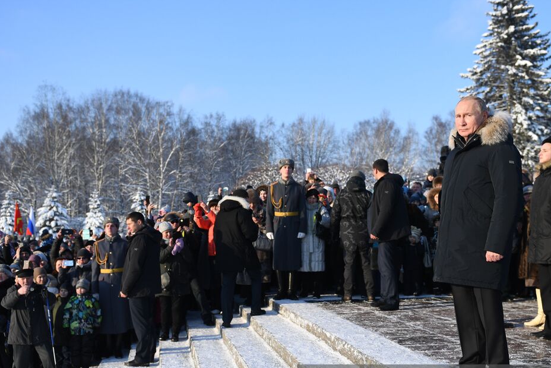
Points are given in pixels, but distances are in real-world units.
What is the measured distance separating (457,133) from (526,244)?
4.61 m

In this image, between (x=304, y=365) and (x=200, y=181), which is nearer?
(x=304, y=365)

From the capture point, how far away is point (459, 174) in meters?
3.82

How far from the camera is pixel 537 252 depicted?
19.1 feet

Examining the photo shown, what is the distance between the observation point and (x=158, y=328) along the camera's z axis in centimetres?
991

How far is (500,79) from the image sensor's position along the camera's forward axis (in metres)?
35.5

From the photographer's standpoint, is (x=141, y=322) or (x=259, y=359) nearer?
(x=259, y=359)

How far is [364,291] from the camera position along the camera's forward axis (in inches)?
403

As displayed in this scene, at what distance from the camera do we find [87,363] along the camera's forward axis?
30.2ft

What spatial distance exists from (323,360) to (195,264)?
4.51 metres

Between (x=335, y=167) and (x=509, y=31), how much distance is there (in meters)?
21.4

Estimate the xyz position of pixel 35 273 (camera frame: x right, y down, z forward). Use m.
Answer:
(-3.89, 1.45, 9.63)

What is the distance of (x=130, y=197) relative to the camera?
5496cm

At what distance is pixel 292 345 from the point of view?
20.0 ft

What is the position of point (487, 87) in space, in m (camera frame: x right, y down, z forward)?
(12.85, -5.82, 35.62)

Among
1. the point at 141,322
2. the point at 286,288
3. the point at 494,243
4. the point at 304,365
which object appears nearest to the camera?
the point at 494,243

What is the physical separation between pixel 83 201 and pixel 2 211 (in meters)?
8.31

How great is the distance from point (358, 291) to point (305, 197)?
6.86 feet

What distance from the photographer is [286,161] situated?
365 inches

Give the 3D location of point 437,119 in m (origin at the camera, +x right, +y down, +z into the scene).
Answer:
(22.03, -8.66, 79.60)

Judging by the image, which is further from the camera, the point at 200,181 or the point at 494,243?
the point at 200,181

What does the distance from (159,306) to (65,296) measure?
1507 mm

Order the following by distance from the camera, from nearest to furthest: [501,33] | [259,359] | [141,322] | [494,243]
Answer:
[494,243] < [259,359] < [141,322] < [501,33]
